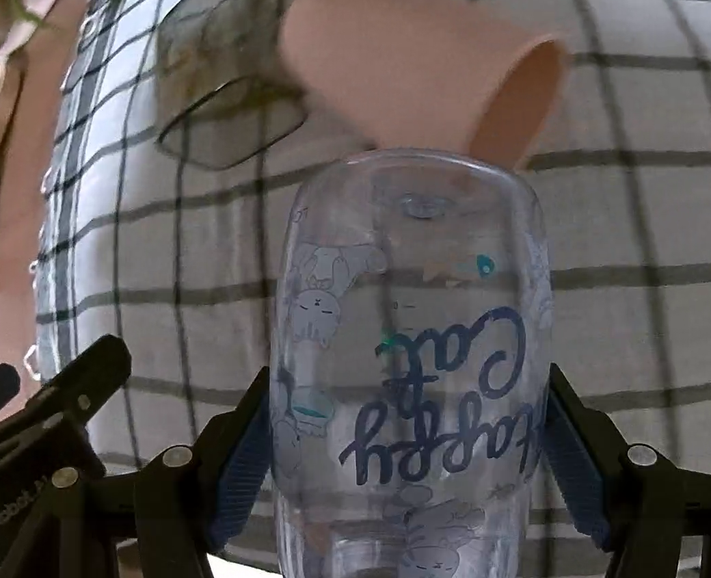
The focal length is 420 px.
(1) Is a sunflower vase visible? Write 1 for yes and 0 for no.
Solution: 0
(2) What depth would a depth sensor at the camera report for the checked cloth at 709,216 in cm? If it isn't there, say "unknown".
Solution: 13.2 cm
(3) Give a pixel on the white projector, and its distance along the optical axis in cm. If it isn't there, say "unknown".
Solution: unknown
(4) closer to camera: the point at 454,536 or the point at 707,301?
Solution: The point at 454,536
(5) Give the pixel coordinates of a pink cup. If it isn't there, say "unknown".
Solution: 422,64
